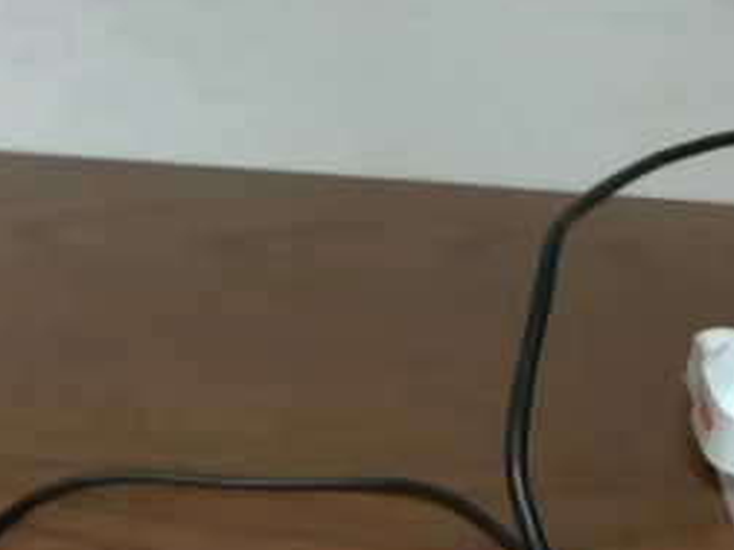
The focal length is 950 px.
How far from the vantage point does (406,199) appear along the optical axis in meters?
0.575

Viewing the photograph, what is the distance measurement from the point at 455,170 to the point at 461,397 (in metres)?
0.233

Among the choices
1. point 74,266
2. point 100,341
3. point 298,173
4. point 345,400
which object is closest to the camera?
point 345,400

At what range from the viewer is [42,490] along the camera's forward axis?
350 mm

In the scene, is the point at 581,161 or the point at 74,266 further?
the point at 581,161

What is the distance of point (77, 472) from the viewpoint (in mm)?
361

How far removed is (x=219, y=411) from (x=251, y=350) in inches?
1.79

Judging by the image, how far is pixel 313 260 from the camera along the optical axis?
1.662ft

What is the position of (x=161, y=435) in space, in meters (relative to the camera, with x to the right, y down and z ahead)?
(-0.079, 0.063, 0.381)

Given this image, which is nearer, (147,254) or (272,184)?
(147,254)

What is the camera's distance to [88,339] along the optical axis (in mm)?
440

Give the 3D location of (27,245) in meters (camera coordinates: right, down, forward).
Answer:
(-0.174, -0.014, 0.518)

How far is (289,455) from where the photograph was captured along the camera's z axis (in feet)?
1.214

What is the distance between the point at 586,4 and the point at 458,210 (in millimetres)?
142

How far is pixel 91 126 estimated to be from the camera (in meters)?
0.617

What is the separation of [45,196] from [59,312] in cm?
13.2

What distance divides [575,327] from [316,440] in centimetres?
14.6

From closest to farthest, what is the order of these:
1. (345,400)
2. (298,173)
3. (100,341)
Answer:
(345,400), (100,341), (298,173)

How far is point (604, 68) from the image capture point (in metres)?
0.563

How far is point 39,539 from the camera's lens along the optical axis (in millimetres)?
331

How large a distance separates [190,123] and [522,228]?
217 mm

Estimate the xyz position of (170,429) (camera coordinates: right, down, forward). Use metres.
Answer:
(-0.076, 0.061, 0.383)

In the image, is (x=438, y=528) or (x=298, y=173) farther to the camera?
(x=298, y=173)
